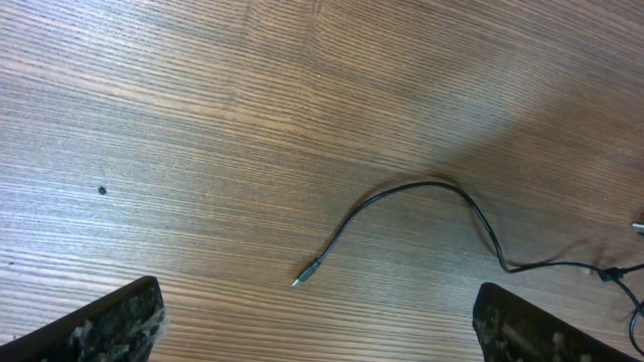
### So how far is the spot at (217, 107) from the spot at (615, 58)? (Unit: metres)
Measured point to point, the spot at (217, 107) and the spot at (615, 58) are 0.274 m apart.

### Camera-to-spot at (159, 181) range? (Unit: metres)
The spot at (159, 181) lies at roughly 0.218 m from the camera.

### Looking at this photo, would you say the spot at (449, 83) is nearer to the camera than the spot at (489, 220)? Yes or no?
Yes

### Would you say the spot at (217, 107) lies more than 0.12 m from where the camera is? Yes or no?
Yes

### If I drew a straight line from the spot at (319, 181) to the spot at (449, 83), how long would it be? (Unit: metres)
The spot at (319, 181) and the spot at (449, 83) sit about 0.110 m from each other.

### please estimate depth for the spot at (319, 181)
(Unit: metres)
From the lens, the spot at (319, 181) is about 0.234 m away.

